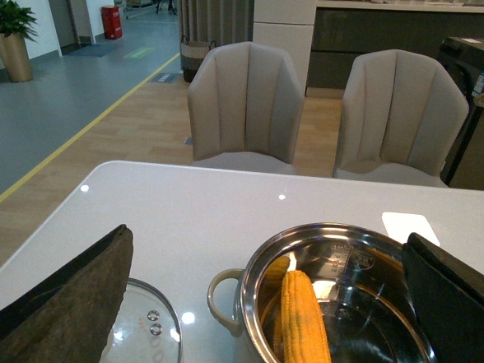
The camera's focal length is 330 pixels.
Prompt: In which direction and by how much should the end effector translate sideways to align with the corn seen at (304, 317) (centimetres)? Return JSON. Use signs: + is right.
Response: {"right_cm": 5.8}

Prompt: How far would my fingertips travel in a straight line to get to the pot seen at (336, 230) (centimetres)? Return JSON.
Response: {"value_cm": 33.9}

Prompt: Vertically, in the tool's frame, how far is it from the tool tip's line to the corn seen at (304, 317) (centimetres)? Return JSON. Count up as positive.
Response: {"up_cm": -21.9}

Prompt: Measured only along the gripper's pointing direction, how far away from the fingertips is the corn seen at (304, 317) (centimetres)? Return JSON.
Response: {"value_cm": 13.0}

